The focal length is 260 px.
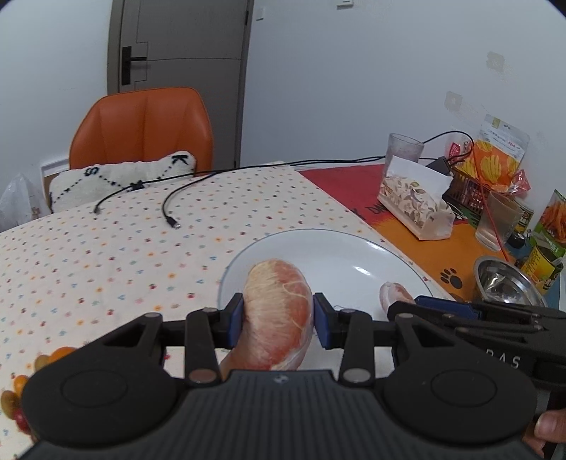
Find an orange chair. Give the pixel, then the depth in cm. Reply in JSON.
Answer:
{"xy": [142, 131], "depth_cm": 69.2}

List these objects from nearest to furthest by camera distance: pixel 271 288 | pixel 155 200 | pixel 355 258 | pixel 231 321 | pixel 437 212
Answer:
1. pixel 231 321
2. pixel 271 288
3. pixel 355 258
4. pixel 437 212
5. pixel 155 200

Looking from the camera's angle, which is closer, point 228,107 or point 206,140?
point 206,140

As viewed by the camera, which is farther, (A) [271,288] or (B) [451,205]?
(B) [451,205]

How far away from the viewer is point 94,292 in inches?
9.04

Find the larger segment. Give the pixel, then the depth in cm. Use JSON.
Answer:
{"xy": [279, 315], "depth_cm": 12.5}

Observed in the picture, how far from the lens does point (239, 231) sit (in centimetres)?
35.0

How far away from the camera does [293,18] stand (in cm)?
98.4

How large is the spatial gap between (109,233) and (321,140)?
100.1 cm

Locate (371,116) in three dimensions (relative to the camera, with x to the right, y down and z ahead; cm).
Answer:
(33.7, -44.2, 85.8)

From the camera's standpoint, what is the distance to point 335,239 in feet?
0.974

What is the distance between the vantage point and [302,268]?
28.3 centimetres

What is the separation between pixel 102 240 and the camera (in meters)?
0.300

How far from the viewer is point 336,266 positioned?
288 mm

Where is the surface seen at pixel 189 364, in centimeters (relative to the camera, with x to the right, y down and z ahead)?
(-2.6, 3.6, 6.5)

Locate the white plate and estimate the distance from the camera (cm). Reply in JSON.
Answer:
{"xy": [354, 255], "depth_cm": 29.1}

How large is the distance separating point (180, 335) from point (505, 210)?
1.720 ft

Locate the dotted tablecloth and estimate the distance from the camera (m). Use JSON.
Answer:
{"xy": [124, 248], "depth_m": 0.294}

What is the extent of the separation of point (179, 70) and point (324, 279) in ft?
5.080

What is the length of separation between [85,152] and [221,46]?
1.167m

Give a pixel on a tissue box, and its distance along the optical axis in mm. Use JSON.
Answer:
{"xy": [414, 202], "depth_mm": 389}

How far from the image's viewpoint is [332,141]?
3.478 feet
